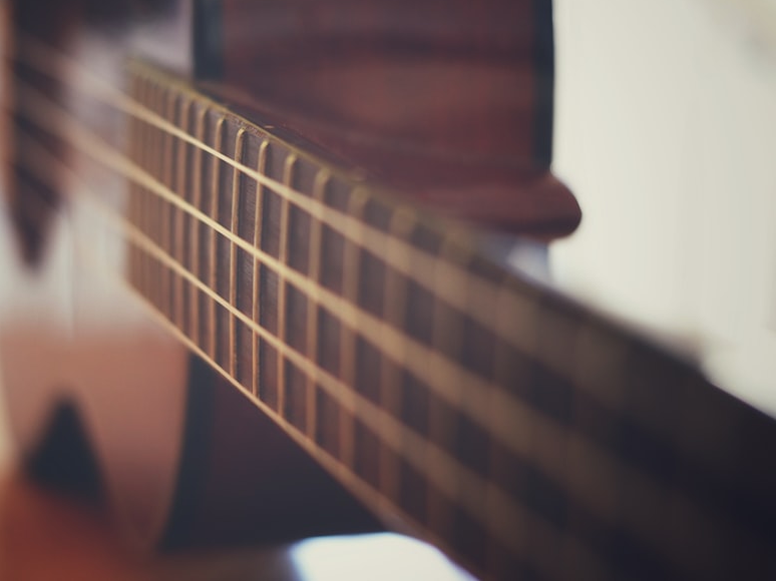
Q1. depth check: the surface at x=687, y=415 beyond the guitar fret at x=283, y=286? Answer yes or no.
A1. no

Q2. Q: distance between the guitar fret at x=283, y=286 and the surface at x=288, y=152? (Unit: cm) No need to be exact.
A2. 3 cm or so.

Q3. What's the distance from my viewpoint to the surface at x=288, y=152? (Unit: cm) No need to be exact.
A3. About 33 cm.

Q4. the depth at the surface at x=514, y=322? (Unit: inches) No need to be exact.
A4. Around 10 in.

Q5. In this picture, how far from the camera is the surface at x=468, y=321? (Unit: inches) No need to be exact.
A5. It's roughly 11 in from the lens.

